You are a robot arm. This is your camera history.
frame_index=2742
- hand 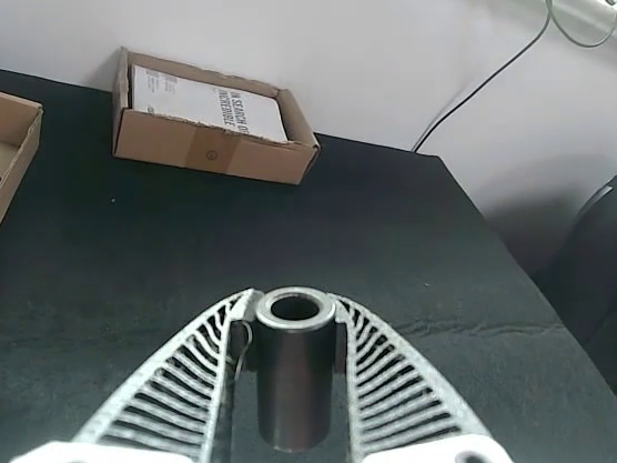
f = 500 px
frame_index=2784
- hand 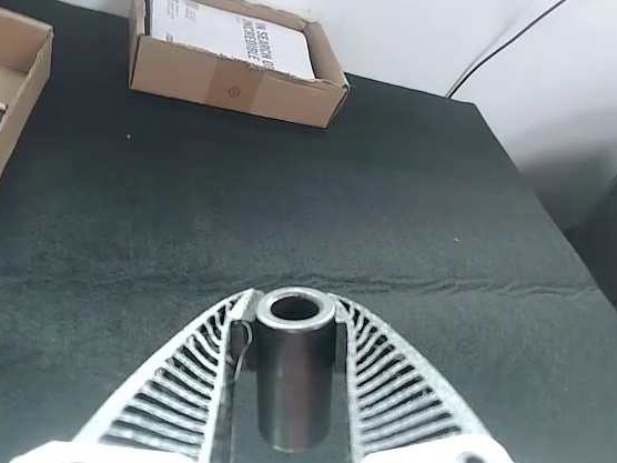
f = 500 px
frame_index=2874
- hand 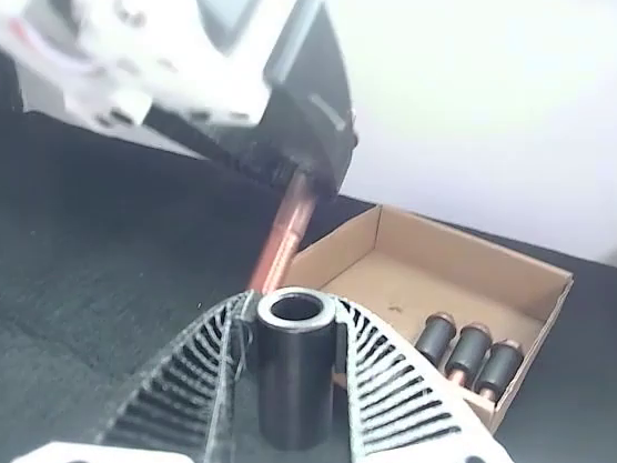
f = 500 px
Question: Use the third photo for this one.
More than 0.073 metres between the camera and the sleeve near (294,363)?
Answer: Yes

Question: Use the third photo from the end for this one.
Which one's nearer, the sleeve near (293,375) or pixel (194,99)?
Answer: The sleeve near (293,375)

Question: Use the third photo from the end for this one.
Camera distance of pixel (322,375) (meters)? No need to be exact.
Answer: 0.12 metres

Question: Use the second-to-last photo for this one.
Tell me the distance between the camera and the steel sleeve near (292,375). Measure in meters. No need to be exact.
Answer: 0.12 metres

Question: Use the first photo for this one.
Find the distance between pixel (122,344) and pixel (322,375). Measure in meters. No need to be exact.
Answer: 0.24 metres

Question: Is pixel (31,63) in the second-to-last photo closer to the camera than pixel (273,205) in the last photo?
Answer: Yes

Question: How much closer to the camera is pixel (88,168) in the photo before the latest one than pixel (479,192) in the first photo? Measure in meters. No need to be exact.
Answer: 0.45 metres

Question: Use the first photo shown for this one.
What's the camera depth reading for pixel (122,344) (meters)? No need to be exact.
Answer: 0.33 metres

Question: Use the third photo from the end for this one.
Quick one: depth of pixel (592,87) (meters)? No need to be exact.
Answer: 0.70 metres

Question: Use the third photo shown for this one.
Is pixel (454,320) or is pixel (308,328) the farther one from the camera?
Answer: Pixel (454,320)

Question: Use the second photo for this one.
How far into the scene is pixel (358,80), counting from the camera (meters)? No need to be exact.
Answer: 0.61 metres

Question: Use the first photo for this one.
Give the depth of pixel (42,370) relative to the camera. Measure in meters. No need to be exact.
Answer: 0.29 metres

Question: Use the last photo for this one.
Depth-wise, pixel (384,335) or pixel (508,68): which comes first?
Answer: Pixel (384,335)

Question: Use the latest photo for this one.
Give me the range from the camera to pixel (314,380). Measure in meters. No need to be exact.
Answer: 0.12 metres

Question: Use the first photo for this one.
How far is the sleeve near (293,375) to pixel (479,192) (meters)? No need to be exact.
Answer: 0.74 metres

